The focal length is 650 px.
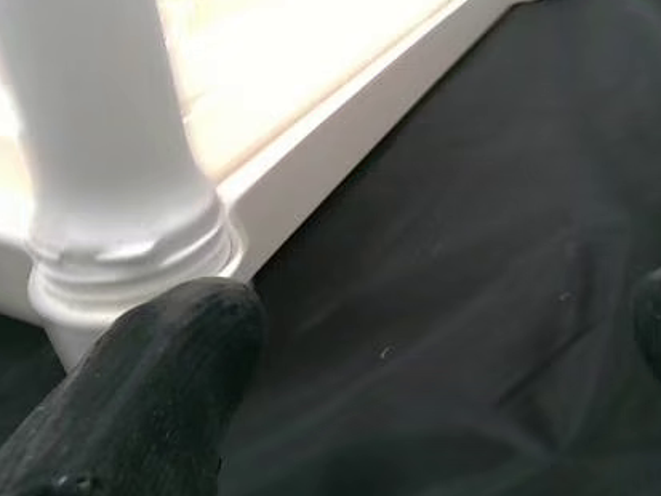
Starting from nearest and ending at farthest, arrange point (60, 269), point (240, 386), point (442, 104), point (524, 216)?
point (240, 386), point (60, 269), point (524, 216), point (442, 104)

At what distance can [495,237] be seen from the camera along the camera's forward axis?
230 millimetres

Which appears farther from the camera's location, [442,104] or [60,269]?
[442,104]

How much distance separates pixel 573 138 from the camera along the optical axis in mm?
279

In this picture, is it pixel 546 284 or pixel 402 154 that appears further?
pixel 402 154

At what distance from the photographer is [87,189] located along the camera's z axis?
15.3cm

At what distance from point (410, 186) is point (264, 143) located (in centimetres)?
6.3

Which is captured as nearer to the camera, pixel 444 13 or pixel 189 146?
pixel 189 146

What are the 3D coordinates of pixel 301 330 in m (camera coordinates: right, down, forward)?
(-0.008, 0.025, 0.198)

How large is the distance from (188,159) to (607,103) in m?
0.227

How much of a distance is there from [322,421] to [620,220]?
13.4cm

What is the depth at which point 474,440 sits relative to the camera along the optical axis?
0.155 meters

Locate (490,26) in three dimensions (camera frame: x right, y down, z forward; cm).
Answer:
(10.9, -15.2, 42.9)

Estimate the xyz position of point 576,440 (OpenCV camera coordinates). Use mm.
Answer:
(59, 46, 151)

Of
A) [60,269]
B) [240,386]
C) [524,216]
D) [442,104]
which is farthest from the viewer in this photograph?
[442,104]

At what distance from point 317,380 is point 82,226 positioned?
2.81 inches

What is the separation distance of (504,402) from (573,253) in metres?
0.073

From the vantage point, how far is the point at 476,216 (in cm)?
24.3

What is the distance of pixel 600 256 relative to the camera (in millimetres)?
210

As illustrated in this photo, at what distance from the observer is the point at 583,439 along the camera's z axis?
0.495 feet

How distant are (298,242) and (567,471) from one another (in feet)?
0.417

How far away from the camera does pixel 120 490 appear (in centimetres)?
6.4

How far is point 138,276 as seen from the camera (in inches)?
6.27
